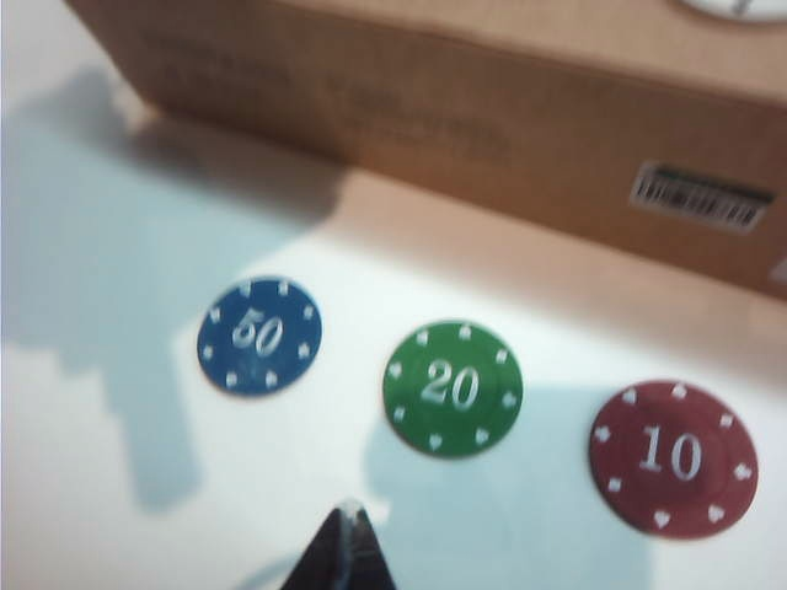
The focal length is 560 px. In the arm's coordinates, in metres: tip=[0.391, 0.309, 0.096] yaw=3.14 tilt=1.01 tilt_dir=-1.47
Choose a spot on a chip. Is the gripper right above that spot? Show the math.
Chip: at (453, 390)
Where the gripper would land: (399, 529)
Offset right in the image ≈ 0.015 m
Offset up in the image ≈ 0.035 m
Image right, in the arm's axes = (cos(yaw), sin(yaw)) = (cos(3.14), sin(3.14)) = (-1.000, 0.002)
Image up, in the arm's axes = (-sin(yaw), cos(yaw)) = (-0.002, -1.000)
Move = offset right × image right + offset up × image up = 0.015 × (-1.000, 0.002) + 0.035 × (-0.002, -1.000) = (-0.015, -0.035) m
New position = tip + move = (0.391, 0.309) + (-0.015, -0.035) = (0.376, 0.274) m
Distance to move = √((-0.015)² + (-0.035)²) = 0.038 m
Lined up (within 0.02 m)? 0.038 ≥ 0.02, so no
